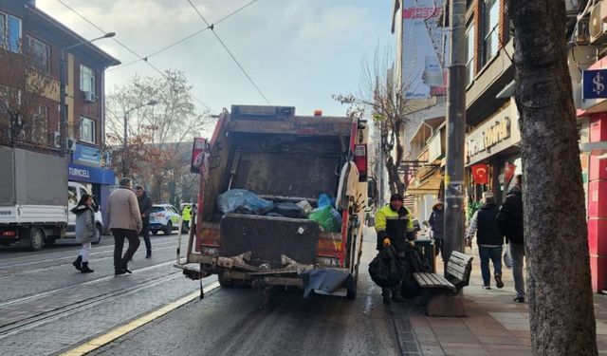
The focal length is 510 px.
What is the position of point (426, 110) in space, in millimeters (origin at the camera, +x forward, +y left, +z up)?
(28719, -6883, 3773)

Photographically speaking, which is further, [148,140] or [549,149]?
[148,140]

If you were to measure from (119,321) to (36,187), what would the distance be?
1195 centimetres

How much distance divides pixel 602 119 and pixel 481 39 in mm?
8613

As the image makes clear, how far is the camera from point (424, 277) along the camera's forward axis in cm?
704

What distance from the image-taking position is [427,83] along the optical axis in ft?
30.8

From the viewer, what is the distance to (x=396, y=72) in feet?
129

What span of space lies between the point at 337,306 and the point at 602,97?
461 centimetres

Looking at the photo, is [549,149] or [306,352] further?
[306,352]

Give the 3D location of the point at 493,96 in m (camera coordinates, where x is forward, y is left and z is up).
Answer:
(15.23, -5.65, 2.42)

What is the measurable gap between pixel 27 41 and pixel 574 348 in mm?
27083

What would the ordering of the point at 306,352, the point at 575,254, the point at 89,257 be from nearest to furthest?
the point at 575,254, the point at 306,352, the point at 89,257

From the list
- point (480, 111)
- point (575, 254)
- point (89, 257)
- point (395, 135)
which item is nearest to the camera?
point (575, 254)

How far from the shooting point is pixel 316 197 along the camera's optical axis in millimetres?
7801

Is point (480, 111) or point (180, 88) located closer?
point (480, 111)

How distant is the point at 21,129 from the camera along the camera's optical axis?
19.6 m

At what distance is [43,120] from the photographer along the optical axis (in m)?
20.8

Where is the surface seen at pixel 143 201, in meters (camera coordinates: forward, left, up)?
(12.52, 3.90, -0.58)

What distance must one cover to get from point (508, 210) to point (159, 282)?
585cm

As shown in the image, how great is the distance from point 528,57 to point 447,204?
5102 mm

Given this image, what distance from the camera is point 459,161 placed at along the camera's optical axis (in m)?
7.65

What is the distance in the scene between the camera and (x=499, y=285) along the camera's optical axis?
882cm

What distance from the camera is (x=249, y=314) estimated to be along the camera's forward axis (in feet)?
21.6
